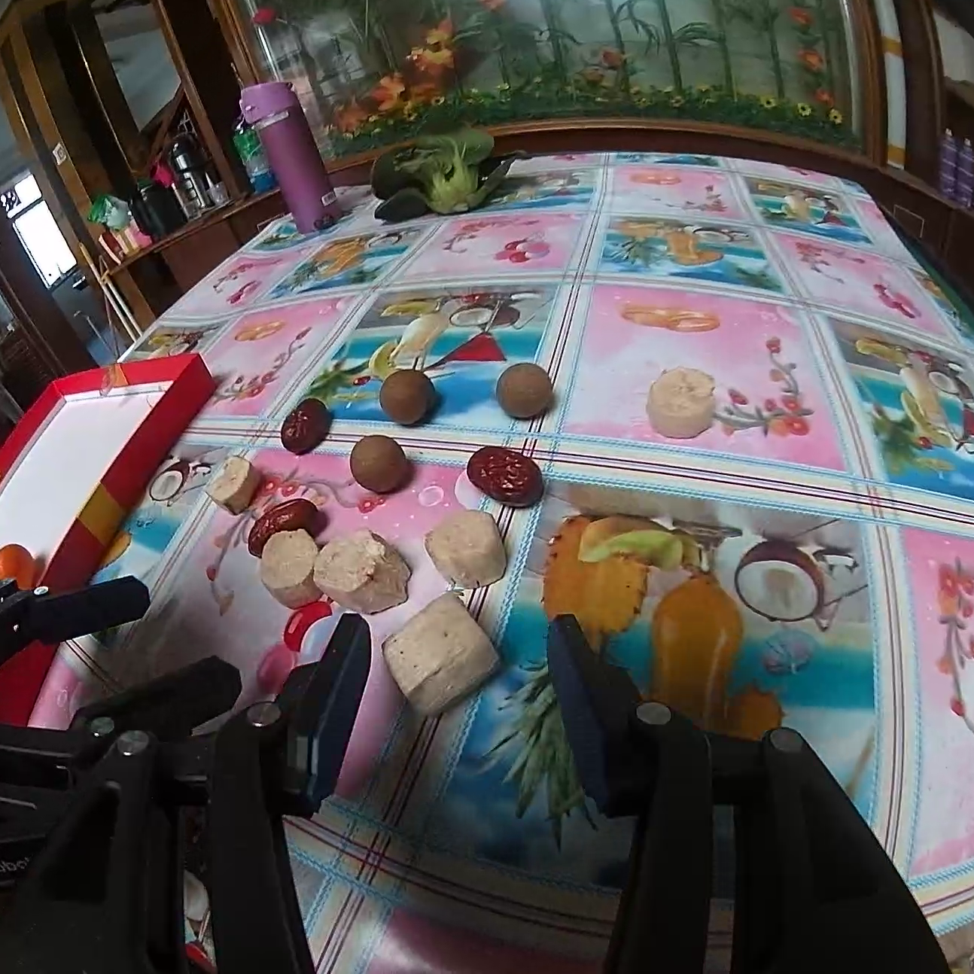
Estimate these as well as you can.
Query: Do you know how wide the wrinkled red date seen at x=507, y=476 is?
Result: Approximately 0.018 metres.
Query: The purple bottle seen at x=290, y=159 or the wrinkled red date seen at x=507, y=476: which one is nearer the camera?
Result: The wrinkled red date.
